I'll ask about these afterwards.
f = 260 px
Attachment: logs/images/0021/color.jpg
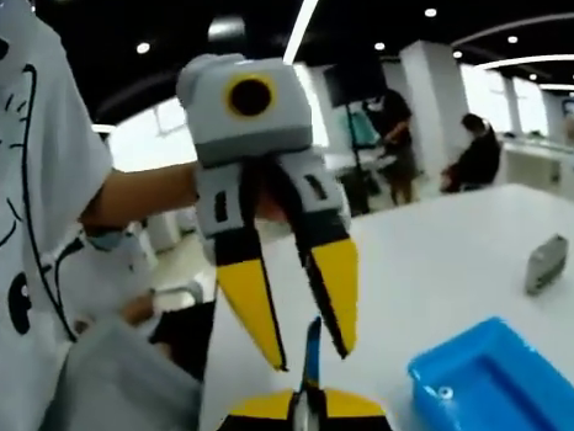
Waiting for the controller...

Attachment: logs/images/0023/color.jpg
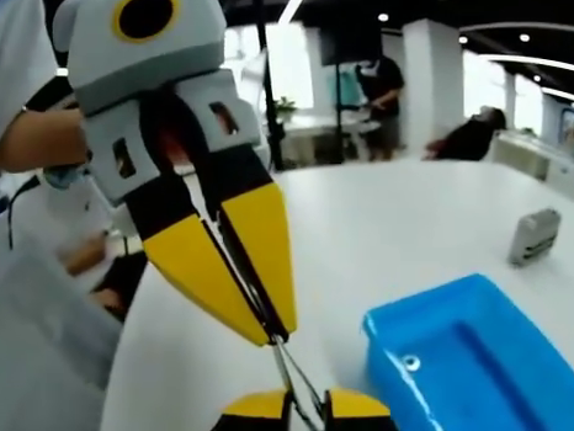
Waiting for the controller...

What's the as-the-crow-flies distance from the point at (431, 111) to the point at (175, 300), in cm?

Around 383.1cm.

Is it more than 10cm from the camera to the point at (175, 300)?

Yep.

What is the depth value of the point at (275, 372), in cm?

Around 17.7cm.

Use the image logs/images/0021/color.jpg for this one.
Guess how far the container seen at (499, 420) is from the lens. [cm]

Around 12.0cm.

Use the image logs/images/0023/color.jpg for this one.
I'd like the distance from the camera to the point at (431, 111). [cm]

Around 304.2cm.

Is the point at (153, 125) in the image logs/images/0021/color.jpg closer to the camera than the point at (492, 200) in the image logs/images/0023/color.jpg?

Nope.

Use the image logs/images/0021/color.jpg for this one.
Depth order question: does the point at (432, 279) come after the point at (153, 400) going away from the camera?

Yep.

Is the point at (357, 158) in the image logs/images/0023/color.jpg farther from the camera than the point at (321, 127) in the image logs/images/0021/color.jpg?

Nope.

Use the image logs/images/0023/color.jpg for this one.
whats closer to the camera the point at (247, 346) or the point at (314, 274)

The point at (247, 346).

